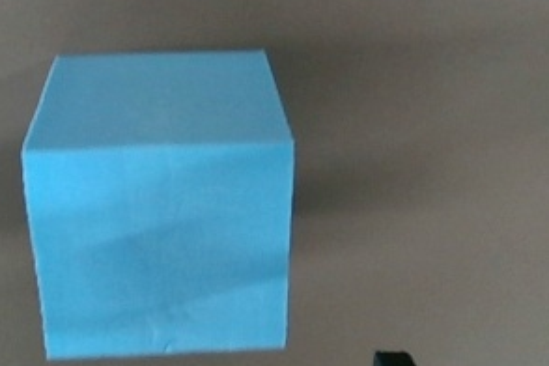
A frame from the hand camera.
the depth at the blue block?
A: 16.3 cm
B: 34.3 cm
A: 16.3 cm
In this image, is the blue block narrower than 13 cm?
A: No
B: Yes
B: Yes
